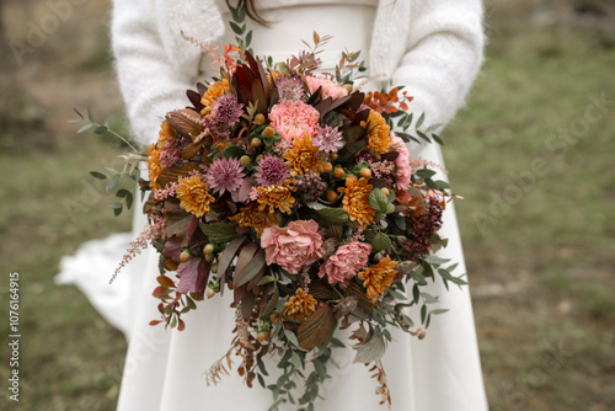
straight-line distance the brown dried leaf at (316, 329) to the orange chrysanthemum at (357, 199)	13.7 cm
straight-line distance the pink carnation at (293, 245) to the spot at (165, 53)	36.2 cm
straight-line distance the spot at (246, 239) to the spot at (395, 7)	35.3 cm
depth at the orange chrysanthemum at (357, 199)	88.1 cm
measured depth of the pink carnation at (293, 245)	85.6 cm
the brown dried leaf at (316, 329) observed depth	88.6 cm
